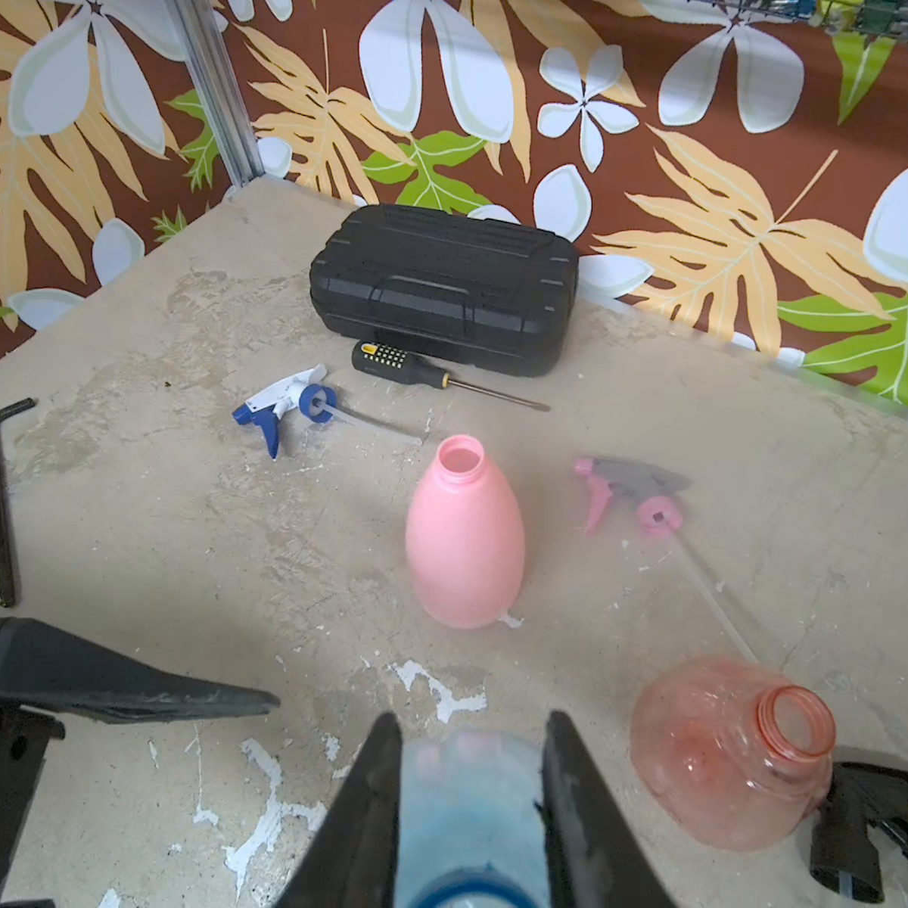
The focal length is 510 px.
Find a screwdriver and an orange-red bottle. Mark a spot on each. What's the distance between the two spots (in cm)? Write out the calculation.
Screwdriver: at (382, 361), depth ≈ 47.4 cm
Orange-red bottle: at (730, 732), depth ≈ 23.2 cm
Gap across the image ≈ 28.1 cm
Depth gap = 47.4 - 23.2 = 24.2 cm
Distance = √(gap across the image² + depth gap²) = √(28.1² + 24.2²) = 37.1 cm
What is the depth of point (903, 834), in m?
0.28
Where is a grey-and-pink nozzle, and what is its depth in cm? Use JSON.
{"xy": [634, 480], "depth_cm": 40.8}
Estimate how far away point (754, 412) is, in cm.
46.3
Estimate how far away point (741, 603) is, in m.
0.37
